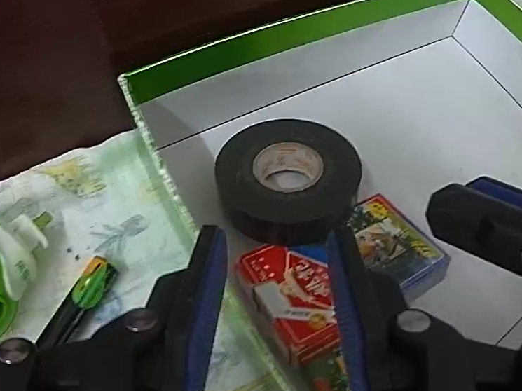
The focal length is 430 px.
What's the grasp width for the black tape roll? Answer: 6.9 centimetres
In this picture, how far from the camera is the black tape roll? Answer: 19.1 centimetres
